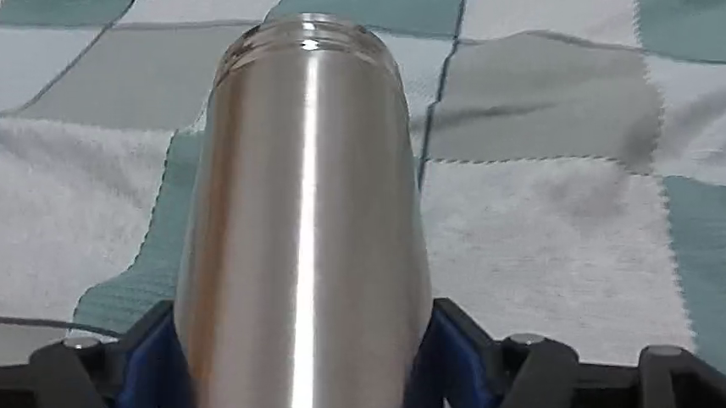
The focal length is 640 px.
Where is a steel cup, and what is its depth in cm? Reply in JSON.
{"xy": [301, 253], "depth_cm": 12.3}
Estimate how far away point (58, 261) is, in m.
0.22
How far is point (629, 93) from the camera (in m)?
0.24
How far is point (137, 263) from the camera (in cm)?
21.4
